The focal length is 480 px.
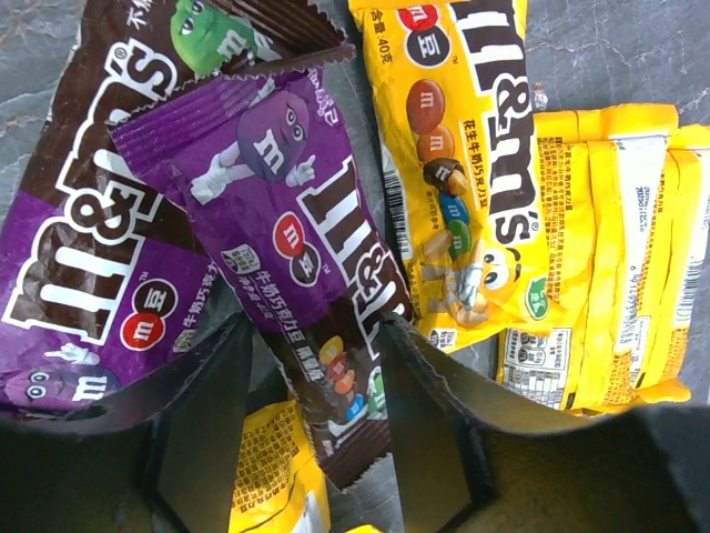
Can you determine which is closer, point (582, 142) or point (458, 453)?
point (458, 453)

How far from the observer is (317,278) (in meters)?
0.13

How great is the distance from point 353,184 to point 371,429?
0.274ft

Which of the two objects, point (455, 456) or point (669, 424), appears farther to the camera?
point (455, 456)

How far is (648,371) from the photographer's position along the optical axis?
0.23m

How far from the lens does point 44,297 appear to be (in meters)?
0.11

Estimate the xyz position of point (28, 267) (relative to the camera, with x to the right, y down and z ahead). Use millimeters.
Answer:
(-75, 0, 105)

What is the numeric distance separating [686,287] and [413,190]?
14.3 centimetres

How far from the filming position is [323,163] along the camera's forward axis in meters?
0.12

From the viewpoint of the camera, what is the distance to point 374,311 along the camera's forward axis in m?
0.15

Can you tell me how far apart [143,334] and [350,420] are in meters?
0.07

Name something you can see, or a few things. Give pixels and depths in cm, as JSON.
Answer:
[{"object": "loose purple bag", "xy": [295, 211], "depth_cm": 12.0}]

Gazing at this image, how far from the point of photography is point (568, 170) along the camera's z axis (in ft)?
0.57

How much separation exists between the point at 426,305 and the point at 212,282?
0.222ft

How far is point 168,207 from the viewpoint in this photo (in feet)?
0.38

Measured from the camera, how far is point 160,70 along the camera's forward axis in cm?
10.8

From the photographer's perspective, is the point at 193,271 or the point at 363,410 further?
the point at 363,410

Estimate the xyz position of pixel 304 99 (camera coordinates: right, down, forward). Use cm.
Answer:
(-1.3, -4.2, 11.9)
